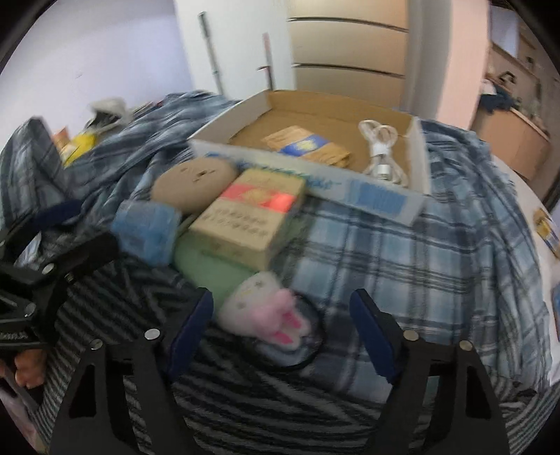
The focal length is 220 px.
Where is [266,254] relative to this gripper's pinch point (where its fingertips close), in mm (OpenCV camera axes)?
(-9, -24, 1)

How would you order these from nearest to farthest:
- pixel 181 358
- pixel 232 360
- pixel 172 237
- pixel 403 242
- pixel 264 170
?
1. pixel 181 358
2. pixel 232 360
3. pixel 172 237
4. pixel 403 242
5. pixel 264 170

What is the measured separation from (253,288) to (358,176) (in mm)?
110

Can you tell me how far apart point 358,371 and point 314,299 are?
0.185 feet

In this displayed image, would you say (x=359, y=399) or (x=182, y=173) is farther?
(x=182, y=173)

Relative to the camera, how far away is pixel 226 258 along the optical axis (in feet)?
0.470

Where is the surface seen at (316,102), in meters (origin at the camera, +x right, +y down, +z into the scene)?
(0.056, -0.197, 0.277)

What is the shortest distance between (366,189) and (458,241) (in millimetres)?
107

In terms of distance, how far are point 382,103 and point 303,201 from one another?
962 mm

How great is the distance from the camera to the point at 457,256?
140 millimetres

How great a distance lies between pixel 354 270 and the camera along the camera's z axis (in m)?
0.146

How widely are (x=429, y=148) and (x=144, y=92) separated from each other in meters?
3.168

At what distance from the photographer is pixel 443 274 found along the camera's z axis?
0.133 m

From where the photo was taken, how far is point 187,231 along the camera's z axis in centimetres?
16.4

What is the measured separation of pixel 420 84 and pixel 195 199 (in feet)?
5.028

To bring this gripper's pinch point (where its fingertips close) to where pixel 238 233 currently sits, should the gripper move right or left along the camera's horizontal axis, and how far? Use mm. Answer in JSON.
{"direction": "left", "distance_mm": 26}

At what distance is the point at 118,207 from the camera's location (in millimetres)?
206

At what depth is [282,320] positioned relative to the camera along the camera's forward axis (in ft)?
0.366

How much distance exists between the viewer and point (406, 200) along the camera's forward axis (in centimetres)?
14.4

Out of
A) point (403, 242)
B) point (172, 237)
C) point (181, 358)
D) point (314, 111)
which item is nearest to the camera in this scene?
point (181, 358)

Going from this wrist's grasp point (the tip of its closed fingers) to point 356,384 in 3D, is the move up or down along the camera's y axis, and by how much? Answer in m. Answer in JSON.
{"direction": "down", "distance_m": 0.047}

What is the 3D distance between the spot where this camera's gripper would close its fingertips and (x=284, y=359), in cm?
4.2

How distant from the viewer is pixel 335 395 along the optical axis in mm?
89

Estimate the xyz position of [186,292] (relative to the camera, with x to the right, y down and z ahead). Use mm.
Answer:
(-62, 40, 132)

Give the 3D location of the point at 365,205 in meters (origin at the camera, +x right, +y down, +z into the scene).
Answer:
(0.073, -0.023, 0.170)

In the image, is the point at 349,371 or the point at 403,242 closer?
the point at 349,371
